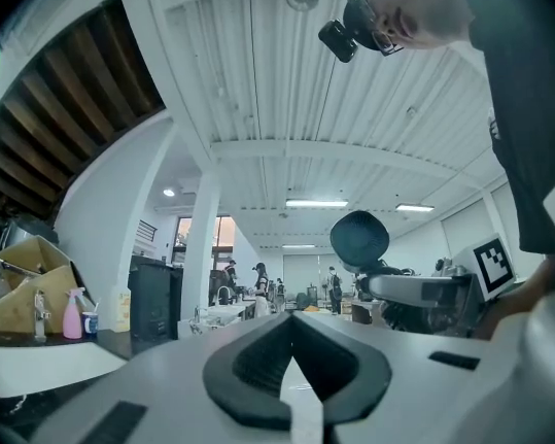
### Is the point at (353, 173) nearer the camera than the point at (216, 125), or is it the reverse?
the point at (216, 125)

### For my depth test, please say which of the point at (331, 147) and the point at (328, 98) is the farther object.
the point at (331, 147)

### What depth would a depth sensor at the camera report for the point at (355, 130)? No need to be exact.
about 1.7 m

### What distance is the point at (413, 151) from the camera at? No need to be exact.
about 1.8 m

